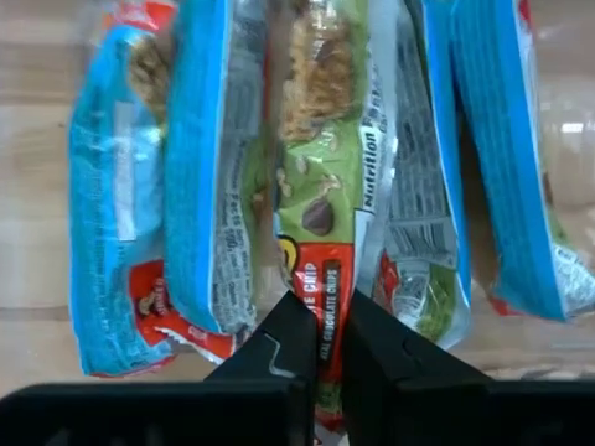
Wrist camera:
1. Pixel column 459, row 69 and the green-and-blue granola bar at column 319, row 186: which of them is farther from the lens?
pixel column 459, row 69
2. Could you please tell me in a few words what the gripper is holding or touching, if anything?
A wrapped chocolate chip granola bar
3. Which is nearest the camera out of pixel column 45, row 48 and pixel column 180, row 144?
pixel column 180, row 144
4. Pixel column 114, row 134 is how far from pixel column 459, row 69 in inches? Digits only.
4.4
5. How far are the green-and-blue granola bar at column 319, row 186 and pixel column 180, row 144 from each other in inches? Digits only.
2.1
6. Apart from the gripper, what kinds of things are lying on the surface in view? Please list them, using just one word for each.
Bars
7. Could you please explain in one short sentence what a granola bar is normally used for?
It is normally eaten as a snack.
